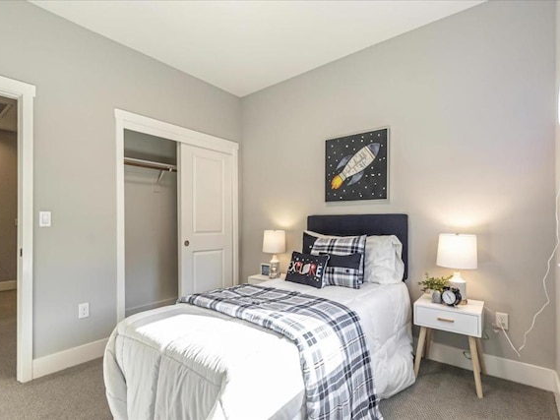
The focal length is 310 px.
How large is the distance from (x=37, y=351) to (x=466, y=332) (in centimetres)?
310

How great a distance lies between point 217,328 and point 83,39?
274cm

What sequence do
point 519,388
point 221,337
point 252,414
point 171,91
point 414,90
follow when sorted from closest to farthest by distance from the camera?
point 252,414, point 221,337, point 519,388, point 414,90, point 171,91

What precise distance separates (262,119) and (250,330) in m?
2.97

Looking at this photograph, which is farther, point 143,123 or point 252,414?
point 143,123

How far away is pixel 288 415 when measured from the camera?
1266 millimetres

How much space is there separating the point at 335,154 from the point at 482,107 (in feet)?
4.25

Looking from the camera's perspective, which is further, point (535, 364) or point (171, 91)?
point (171, 91)

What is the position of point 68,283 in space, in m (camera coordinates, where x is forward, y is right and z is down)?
(2.55, -1.74, 0.61)

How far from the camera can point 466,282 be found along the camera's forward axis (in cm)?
239

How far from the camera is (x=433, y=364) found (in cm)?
245

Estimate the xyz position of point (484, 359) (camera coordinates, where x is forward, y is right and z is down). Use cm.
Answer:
(229, 154, 112)

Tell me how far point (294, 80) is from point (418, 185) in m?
1.88

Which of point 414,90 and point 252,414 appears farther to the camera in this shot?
point 414,90

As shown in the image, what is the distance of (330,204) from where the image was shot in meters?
3.21

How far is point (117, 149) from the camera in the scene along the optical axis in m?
2.89

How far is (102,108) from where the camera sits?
2.80 meters

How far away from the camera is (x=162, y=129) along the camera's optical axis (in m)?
3.22

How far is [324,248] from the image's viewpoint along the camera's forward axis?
2688 millimetres

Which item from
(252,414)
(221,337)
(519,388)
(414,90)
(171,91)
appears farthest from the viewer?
(171,91)

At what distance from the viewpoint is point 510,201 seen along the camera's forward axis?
2.22m

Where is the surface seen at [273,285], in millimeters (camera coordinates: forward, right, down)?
(2458, -53, 605)

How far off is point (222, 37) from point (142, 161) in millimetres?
1663
